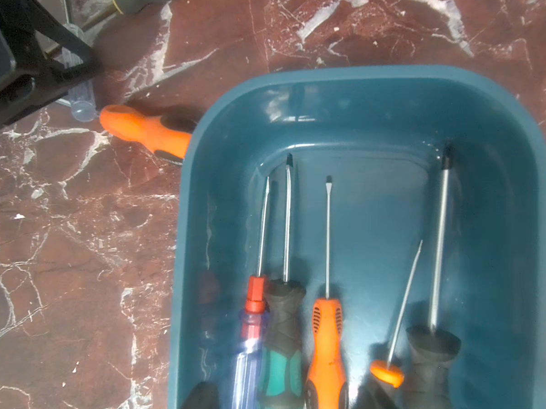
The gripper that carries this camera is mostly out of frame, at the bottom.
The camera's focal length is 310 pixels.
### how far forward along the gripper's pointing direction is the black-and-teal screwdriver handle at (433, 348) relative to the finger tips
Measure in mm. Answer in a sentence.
Depth-wise, along the approach, the black-and-teal screwdriver handle at (433, 348) lies in front of the fingers by 58 millimetres.

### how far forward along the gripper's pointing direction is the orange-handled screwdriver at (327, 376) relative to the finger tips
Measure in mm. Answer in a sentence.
Depth-wise, along the approach, the orange-handled screwdriver at (327, 376) lies in front of the fingers by 63 millimetres.

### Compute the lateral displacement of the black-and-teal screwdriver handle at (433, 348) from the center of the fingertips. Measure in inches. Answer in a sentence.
The lateral move that lines the hand up with the black-and-teal screwdriver handle at (433, 348) is 3 inches right.

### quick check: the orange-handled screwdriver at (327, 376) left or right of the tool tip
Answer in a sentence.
Aligning the TCP with the orange-handled screwdriver at (327, 376) requires a shift to the right.

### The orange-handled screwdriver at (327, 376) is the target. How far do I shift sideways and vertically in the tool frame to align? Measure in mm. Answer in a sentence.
The sideways and vertical offset from the gripper's axis to the orange-handled screwdriver at (327, 376) is 24 millimetres right and 71 millimetres down.

